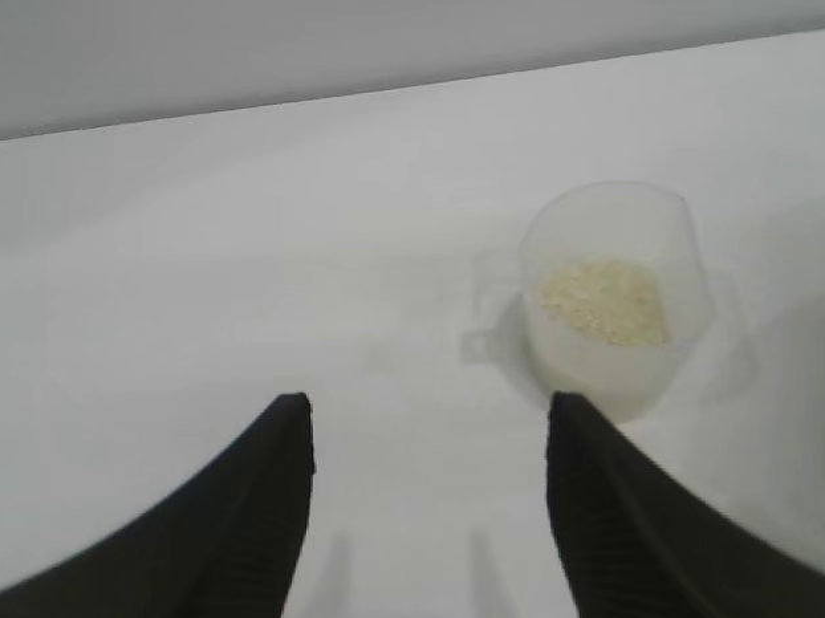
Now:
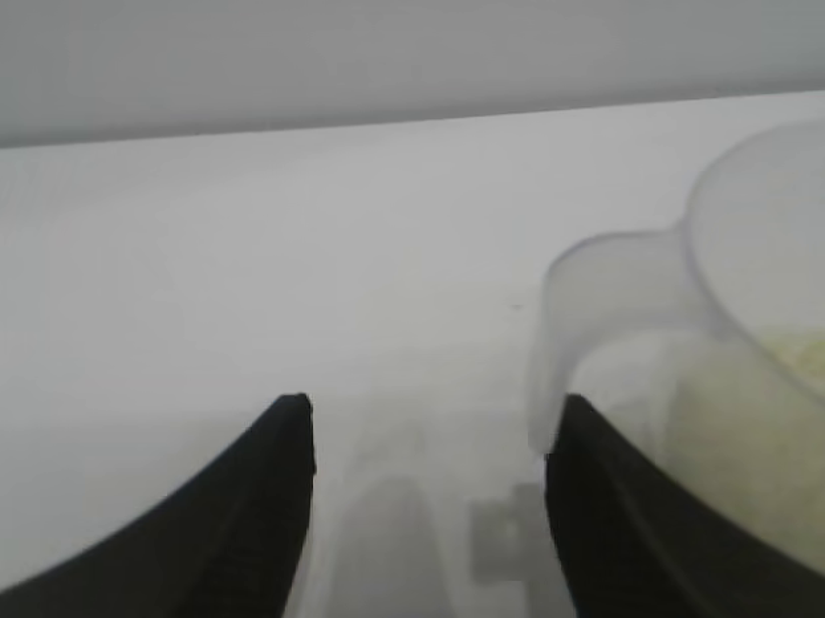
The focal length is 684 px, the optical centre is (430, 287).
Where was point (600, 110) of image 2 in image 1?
[559, 74]
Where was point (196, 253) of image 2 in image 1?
[303, 203]
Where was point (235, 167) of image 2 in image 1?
[315, 134]
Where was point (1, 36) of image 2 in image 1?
[156, 50]
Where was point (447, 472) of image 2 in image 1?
[448, 330]
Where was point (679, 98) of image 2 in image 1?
[619, 57]
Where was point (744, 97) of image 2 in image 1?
[663, 58]
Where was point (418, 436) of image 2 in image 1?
[433, 312]
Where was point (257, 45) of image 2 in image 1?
[322, 45]
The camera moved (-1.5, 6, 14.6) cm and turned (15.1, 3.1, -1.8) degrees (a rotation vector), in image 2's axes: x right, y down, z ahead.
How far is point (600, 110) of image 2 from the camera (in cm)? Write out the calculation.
In image 1: (559, 74)
Lens distortion: small
With the camera's turn undone = (559, 74) rotated by (-15.1, -3.1, 1.8) degrees = (520, 265)
Parallax in y = 265 − 110 = 155 px
Pixels from centre = 265 − 287 = -22 px
Depth = (focal length × move down − pixels from centre × move ahead) / parallax = (684 × 6 − (-22) × 14.6) / 155 = (4104 − (-321.2)) / 155 = 4425.2 / 155 = 28.5 cm
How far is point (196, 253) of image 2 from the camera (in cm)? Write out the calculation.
In image 1: (303, 203)
Lens distortion: small
With the camera's turn undone = (303, 203) rotated by (-15.1, -3.1, 1.8) degrees = (264, 380)
Parallax in y = 380 − 253 = 127 px
Pixels from centre = 380 − 287 = 93 px
Depth = (focal length × move down − pixels from centre × move ahead) / parallax = (684 × 6 − 93 × 14.6) / 127 = (4104 − 1357.8) / 127 = 2746.2 / 127 = 21.6 cm
